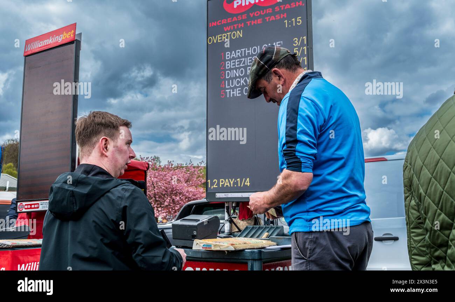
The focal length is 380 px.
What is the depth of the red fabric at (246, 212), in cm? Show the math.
Opposite edges: (245, 201), (245, 220)
Physical size ≈ 19.8 cm
Apparent size = 220 - 201 = 19 px
Distance = focal length * physical size / apparent size = 380 * 19.8 / 19 = 396.0 cm
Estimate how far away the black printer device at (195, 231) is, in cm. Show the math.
Opposite edges: (171, 227), (219, 227)
Physical size ≈ 34.1 cm
Apparent size = 219 - 171 = 48 px
Distance = focal length * physical size / apparent size = 380 * 34.1 / 48 = 270.0 cm
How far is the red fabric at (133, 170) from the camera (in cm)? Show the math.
Opposite edges: (118, 177), (146, 177)
Physical size ≈ 30.5 cm
Apparent size = 146 - 118 = 28 px
Distance = focal length * physical size / apparent size = 380 * 30.5 / 28 = 413.9 cm
